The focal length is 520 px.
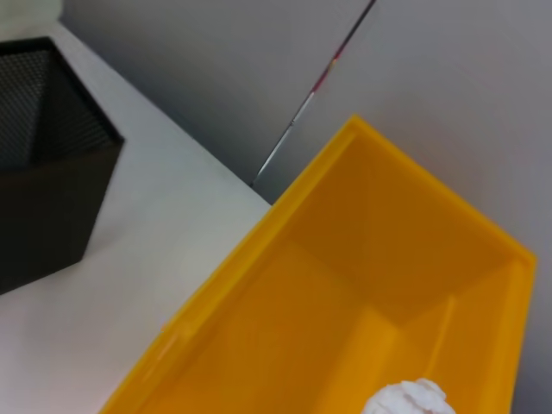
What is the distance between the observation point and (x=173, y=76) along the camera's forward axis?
42.9cm

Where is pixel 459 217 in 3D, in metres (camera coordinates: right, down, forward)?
(0.109, 0.006, 0.323)

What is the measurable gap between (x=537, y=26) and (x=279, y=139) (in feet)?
0.654

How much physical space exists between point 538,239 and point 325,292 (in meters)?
0.162

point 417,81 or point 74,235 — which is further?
point 417,81

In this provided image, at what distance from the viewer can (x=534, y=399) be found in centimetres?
47.2

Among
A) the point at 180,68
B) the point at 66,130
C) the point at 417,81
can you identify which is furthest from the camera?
the point at 180,68

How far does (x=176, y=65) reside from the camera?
0.422 m

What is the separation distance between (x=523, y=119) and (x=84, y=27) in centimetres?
35.2

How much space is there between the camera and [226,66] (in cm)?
40.2

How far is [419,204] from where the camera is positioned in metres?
0.331

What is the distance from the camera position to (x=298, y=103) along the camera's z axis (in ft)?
1.313

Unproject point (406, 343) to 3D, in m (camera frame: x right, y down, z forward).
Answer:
(0.087, 0.095, 0.366)

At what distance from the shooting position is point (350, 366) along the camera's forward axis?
35.3cm

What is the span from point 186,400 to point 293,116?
22.4 centimetres

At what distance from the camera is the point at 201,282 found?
1.132ft

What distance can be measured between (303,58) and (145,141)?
0.133 m

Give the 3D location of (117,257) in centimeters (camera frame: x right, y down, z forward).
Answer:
(-10.3, 3.1, 32.8)

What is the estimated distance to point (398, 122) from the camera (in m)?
0.382

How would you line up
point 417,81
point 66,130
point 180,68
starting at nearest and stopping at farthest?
point 66,130, point 417,81, point 180,68

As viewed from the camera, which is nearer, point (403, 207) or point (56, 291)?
point (56, 291)

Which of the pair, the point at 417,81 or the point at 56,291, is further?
the point at 417,81

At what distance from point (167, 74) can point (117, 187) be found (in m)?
0.121
